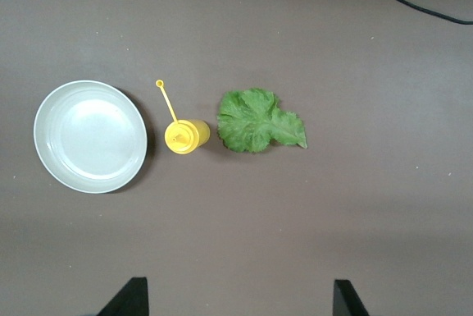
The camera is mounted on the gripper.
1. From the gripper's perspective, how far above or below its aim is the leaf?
Up by 10.9 centimeters.
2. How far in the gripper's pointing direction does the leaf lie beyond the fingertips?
About 41.9 centimeters.
